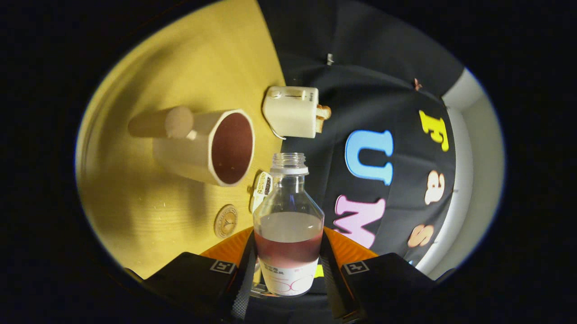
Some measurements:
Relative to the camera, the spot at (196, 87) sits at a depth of 16.1 cm.
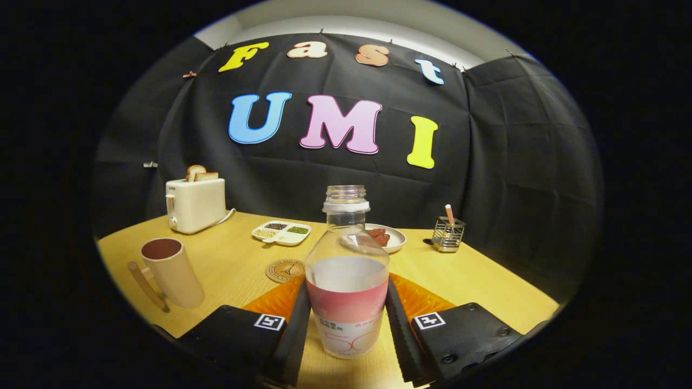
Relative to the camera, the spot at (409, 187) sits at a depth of 79.9 cm.
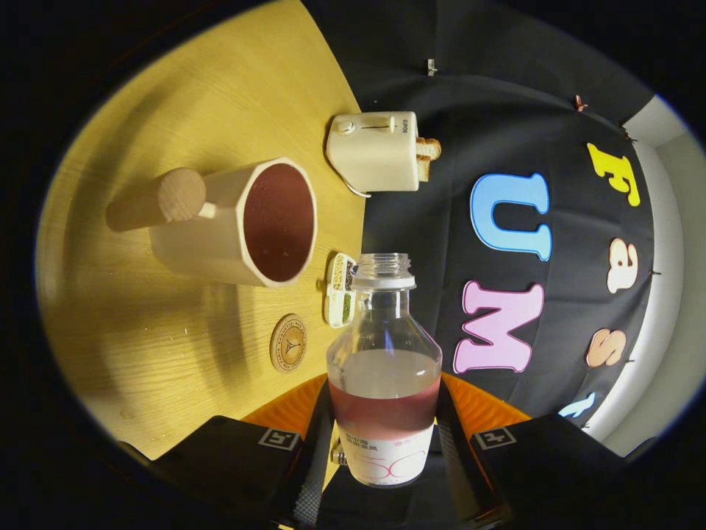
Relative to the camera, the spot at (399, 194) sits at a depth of 74.1 cm.
